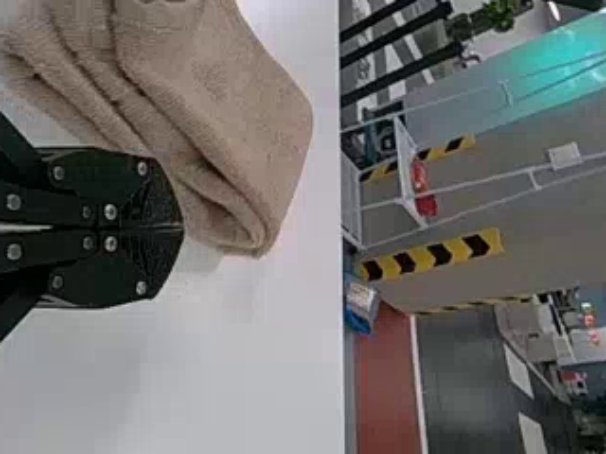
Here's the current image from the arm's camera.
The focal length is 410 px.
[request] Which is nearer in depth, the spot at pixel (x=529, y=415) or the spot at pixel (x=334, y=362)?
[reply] spot at pixel (x=334, y=362)
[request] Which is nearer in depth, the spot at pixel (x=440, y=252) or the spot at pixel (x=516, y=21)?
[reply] spot at pixel (x=440, y=252)
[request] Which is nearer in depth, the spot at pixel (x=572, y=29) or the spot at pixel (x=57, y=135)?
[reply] spot at pixel (x=57, y=135)
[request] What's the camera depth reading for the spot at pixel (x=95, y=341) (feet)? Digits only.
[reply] 0.7
